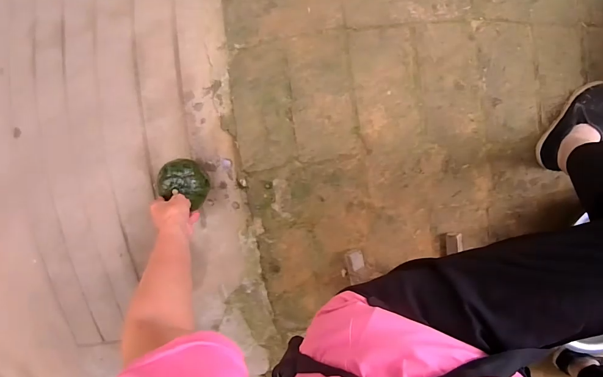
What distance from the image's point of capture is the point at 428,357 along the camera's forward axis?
0.30 meters

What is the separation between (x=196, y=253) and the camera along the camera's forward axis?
76.8 cm

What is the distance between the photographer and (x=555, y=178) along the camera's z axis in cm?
62.0

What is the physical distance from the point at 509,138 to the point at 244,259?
581 mm

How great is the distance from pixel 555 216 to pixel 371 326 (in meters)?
0.55

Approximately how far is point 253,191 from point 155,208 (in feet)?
0.74

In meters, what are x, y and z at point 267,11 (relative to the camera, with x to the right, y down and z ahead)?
(-0.078, -0.333, 0.653)

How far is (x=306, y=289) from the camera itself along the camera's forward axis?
2.484 feet

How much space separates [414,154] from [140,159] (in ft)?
1.79

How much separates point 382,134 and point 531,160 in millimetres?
299

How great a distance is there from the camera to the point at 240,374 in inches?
9.32

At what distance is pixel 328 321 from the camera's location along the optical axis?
391 mm

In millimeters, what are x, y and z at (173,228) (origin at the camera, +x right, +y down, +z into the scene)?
(-179, 51, 497)

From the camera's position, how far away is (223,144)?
72.7 cm

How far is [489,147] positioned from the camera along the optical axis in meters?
0.64

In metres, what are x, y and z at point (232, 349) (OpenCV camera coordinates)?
(-0.055, 0.116, 0.256)

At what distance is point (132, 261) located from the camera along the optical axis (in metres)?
0.77

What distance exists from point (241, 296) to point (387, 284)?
478 millimetres
